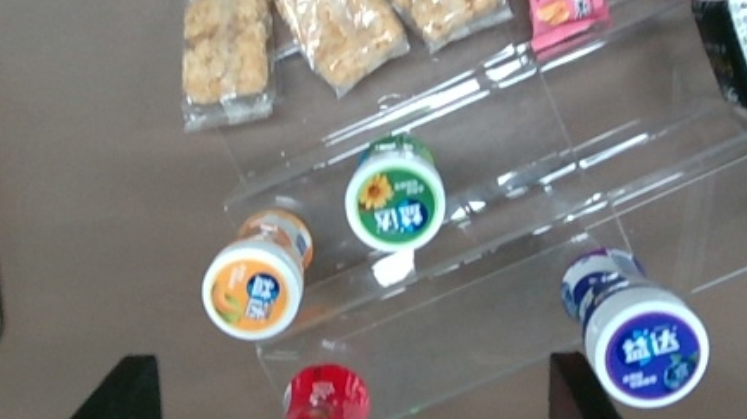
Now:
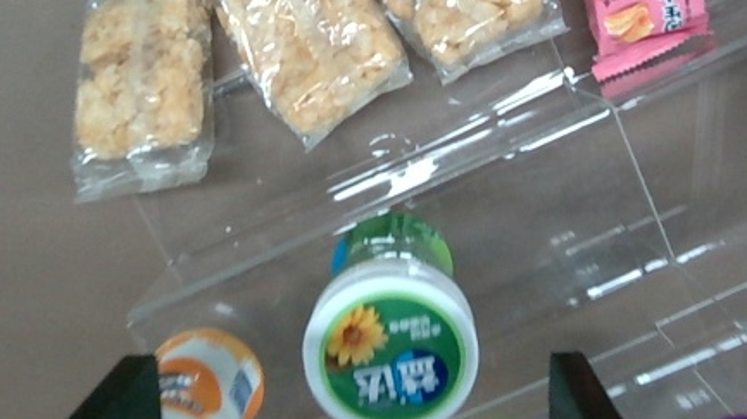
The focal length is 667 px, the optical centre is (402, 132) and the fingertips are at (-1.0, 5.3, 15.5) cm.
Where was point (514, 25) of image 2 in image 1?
[478, 13]
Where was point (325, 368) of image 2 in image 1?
[358, 210]
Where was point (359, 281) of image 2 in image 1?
[377, 161]
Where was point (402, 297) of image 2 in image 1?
[402, 169]
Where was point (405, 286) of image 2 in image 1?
[403, 163]
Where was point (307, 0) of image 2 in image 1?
out of view
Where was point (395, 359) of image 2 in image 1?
[398, 205]
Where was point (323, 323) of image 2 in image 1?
[357, 184]
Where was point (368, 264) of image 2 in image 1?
[382, 153]
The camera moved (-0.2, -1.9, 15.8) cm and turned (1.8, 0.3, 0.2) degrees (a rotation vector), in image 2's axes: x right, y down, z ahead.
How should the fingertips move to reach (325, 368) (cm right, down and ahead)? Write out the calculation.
In image 1: (358, 210)
Lens distortion: small
Corrected for the turn = (358, 210) rotated by (-1.8, -0.3, -0.2) degrees = (355, 232)
Disparity in y = 232 - 368 = -136 px
Pixels from centre = 232 - 132 = 100 px
Depth = (focal length * move down - pixels from centre * move ahead) / disparity = (667 * (-1.9) - 100 * 15.8) / (-136) = (-1267.3 - 1580) / (-136) = -2847.3 / (-136) = 20.9 cm
Right of the camera = (x - centre x) * depth / focal length = (325 - 402) * 20.9 / 667 = -2.4 cm
Down from the camera = (y - centre y) * depth / focal length = (368 - 132) * 20.9 / 667 = 7.4 cm
From the fingertips = (right, down, depth) - fingertips = (-2.4, 7.4, 20.9) - (-1.0, 5.3, 15.5) = (-1.4, 2.1, 5.4) cm
Between the fingers? no
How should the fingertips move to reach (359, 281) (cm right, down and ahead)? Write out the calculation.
In image 1: (377, 161)
Lens distortion: small
Corrected for the turn = (377, 161) rotated by (-1.8, -0.3, -0.2) degrees = (374, 182)
Disparity in y = 182 - 281 = -99 px
Pixels from centre = 182 - 132 = 50 px
Depth = (focal length * move down - pixels from centre * move ahead) / disparity = (667 * (-1.9) - 50 * 15.8) / (-99) = (-1267.3 - 790) / (-99) = -2057.3 / (-99) = 20.8 cm
Right of the camera = (x - centre x) * depth / focal length = (359 - 402) * 20.8 / 667 = -1.3 cm
Down from the camera = (y - centre y) * depth / focal length = (281 - 132) * 20.8 / 667 = 4.6 cm
From the fingertips = (right, down, depth) - fingertips = (-1.3, 4.6, 20.8) - (-1.0, 5.3, 15.5) = (-0.3, -0.7, 5.3) cm
Between the fingers? no
